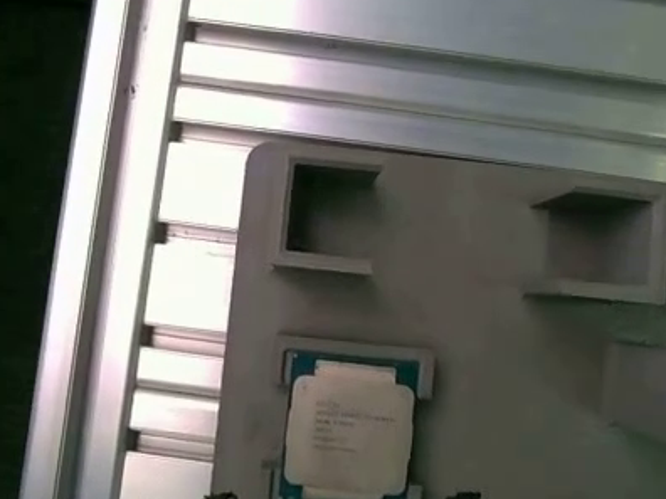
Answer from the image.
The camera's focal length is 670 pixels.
Going straight from the cpu at (348, 430) to pixel (125, 488) covers 9.0cm.
Measured from the camera, pixel (325, 377) is 23.3cm away.
In camera coordinates, pixel (7, 338) has a depth of 105.2cm.
The cpu at (348, 430) lies at roughly 23.2cm from the camera.
The camera sees pixel (125, 488) at a depth of 24.8cm.
